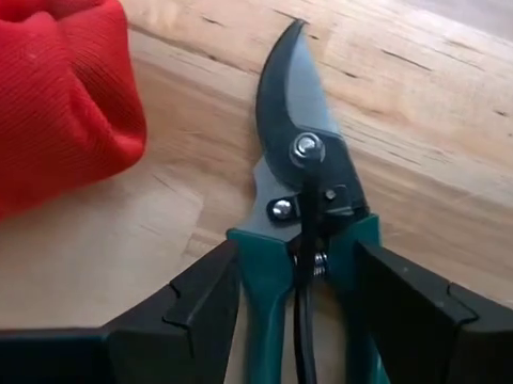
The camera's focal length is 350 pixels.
**Question:** How far is the fingertip position from the red glove? Report lengths in cm.
**Answer:** approximately 8.0 centimeters

